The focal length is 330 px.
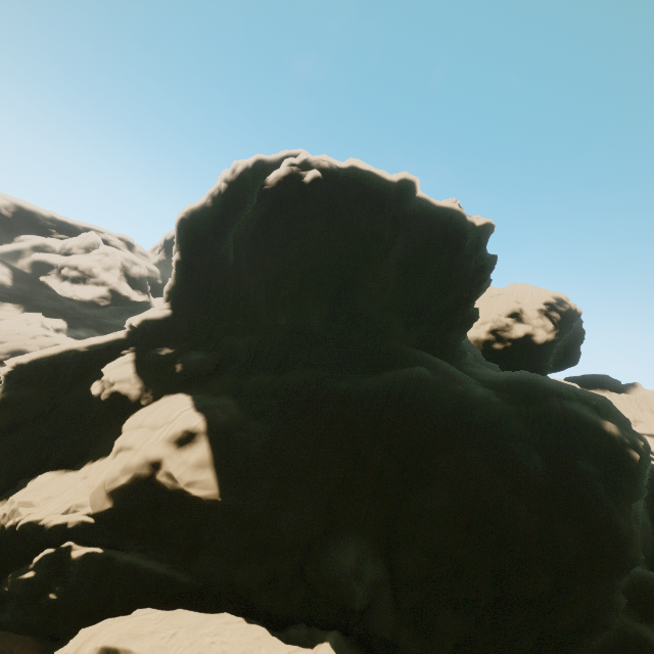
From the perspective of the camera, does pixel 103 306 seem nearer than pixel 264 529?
No

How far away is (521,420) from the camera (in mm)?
25172

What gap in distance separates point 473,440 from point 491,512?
17.1ft

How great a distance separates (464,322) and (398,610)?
88.3 feet

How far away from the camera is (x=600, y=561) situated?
61.2ft

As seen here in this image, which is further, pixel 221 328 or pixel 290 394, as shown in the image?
pixel 221 328

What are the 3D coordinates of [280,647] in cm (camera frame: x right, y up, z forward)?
(-224, -1543, 1575)

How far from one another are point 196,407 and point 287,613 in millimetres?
14498

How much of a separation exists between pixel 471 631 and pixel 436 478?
8318mm

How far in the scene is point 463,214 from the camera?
118 ft

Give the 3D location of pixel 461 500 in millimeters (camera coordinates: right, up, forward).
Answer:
(8835, -11388, 21500)

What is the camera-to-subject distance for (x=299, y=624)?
18406 millimetres

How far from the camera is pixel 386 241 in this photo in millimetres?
33656

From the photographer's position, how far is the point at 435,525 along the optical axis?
21156 millimetres

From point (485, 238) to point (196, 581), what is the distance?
1777 inches

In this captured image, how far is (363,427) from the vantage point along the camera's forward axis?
26.6m

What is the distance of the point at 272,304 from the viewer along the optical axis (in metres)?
32.9

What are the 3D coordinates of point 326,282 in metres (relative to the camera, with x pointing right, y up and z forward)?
(-0.05, 4.20, 30.91)

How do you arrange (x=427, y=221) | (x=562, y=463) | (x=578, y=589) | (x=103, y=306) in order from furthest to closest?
(x=103, y=306) > (x=427, y=221) > (x=562, y=463) > (x=578, y=589)

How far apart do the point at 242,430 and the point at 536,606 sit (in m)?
20.9

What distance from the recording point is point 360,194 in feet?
101

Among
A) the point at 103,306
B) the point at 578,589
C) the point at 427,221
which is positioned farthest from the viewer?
the point at 103,306

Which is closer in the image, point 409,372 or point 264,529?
point 264,529
